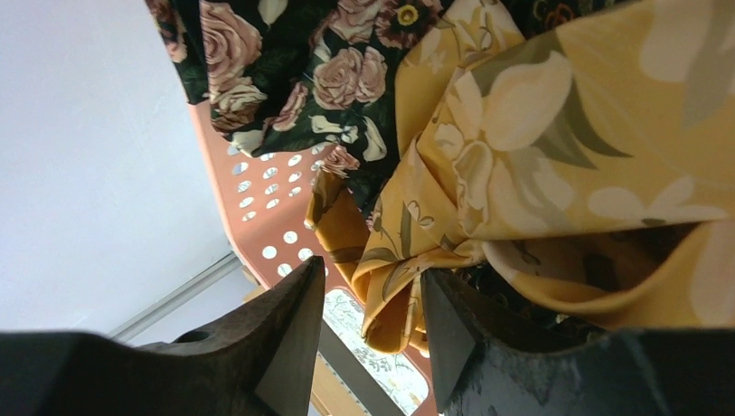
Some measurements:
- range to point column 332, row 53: 5.3 inches
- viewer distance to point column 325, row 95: 5.6 inches
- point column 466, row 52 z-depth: 4.8 inches
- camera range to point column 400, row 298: 6.3 inches
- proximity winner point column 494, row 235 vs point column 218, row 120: Point column 494, row 235
